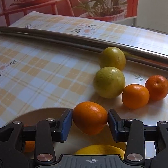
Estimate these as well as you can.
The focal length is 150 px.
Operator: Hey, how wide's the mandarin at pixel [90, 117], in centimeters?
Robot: 3.1 centimeters.
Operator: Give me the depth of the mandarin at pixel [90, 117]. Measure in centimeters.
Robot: 12.6 centimeters.
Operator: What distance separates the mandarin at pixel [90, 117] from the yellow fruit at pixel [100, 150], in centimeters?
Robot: 3.7 centimeters.
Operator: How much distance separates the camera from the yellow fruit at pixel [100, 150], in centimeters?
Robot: 13.4 centimeters.
